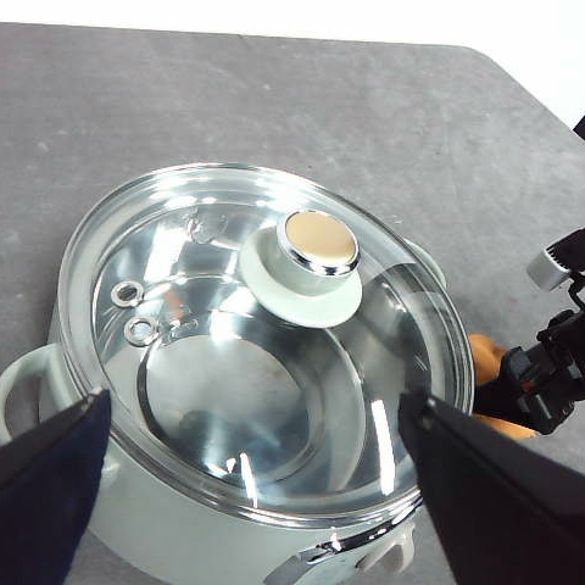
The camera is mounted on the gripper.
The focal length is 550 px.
Measure the gap from the fingertips to the pot near 134,497. Measure in centimetres. 15.2 centimetres
How much reach is still needed along the approach axis to get level with the lid near 224,354 in centimetres? 22.9 centimetres
The lid near 224,354 sits on which side of the fingers, left or right? left
